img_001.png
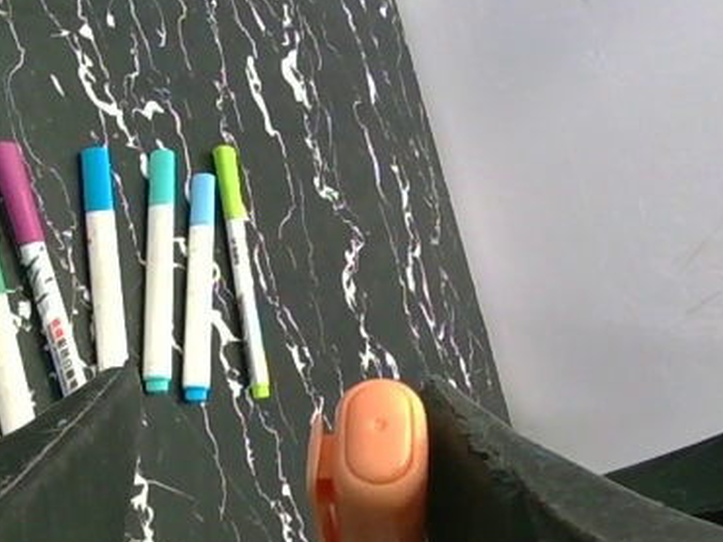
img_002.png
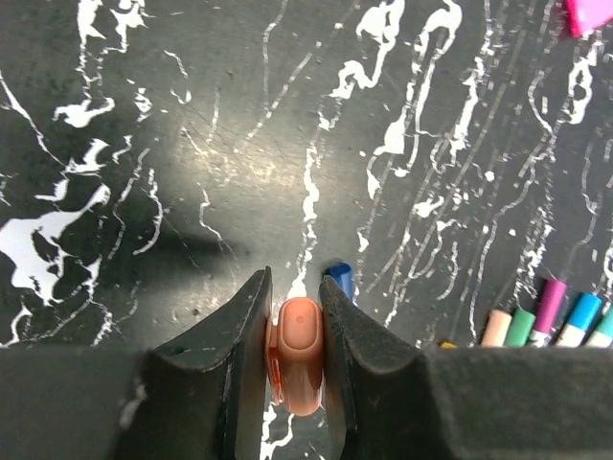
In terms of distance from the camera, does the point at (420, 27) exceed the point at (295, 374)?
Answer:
Yes
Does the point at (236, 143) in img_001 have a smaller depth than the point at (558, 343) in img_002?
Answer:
No
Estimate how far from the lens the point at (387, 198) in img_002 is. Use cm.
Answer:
Approx. 22.1 cm
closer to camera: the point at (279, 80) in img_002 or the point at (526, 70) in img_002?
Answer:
The point at (279, 80) in img_002
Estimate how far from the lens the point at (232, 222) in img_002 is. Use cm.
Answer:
Approx. 18.9 cm
